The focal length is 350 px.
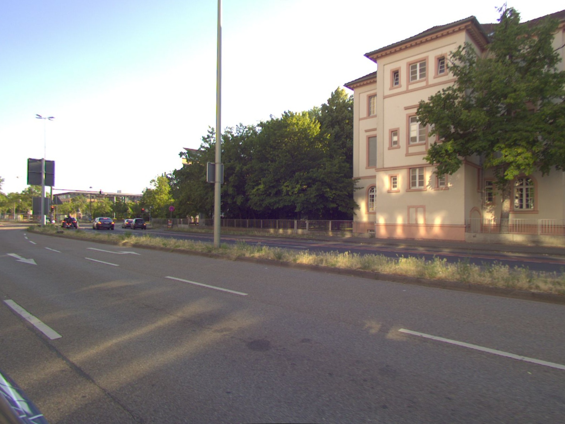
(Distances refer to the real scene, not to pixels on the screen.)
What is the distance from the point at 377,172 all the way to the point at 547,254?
1487 cm

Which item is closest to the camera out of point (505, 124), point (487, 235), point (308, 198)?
point (505, 124)

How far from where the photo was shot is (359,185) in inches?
1185

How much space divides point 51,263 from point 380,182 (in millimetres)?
19715

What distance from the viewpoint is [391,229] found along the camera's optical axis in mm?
23963

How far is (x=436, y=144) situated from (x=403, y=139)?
2.30 m

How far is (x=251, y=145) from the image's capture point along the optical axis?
3450 centimetres

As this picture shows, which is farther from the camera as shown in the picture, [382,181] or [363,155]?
[363,155]

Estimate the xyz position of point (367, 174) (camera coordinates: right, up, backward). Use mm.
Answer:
(7214, 3099, -29632)

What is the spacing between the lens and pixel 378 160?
2475 cm

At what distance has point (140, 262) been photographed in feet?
38.1

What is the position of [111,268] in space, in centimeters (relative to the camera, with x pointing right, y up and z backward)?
(-502, -160, -1043)

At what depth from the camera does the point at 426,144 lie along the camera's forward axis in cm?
2249

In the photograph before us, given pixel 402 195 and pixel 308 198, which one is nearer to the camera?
pixel 402 195

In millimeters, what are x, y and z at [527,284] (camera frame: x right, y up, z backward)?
(4460, -1284, -6356)

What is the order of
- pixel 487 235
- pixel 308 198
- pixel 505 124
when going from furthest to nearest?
pixel 308 198, pixel 487 235, pixel 505 124

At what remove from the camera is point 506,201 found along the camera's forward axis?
66.5 ft

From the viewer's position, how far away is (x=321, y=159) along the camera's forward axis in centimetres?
3365

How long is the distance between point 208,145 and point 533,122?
32.8 m

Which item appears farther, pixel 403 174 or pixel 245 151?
pixel 245 151

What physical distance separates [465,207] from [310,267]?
50.9ft

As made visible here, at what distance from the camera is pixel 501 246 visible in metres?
19.2

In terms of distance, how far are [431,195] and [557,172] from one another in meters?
7.19
